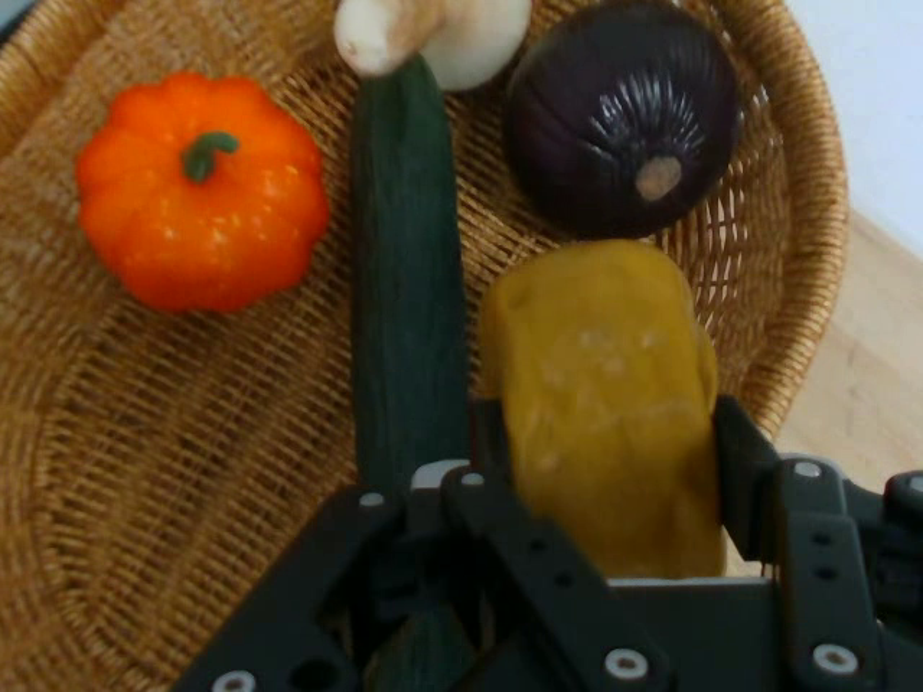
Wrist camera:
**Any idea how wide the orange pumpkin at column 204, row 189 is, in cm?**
7.6 cm

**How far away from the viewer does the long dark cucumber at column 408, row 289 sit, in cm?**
27.4 cm

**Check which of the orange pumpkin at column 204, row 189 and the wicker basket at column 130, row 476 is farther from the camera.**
the wicker basket

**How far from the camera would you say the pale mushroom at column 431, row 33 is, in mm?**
303 mm

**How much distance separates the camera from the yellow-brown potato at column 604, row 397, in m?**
0.174 m

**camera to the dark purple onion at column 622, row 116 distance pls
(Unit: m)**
0.277 m

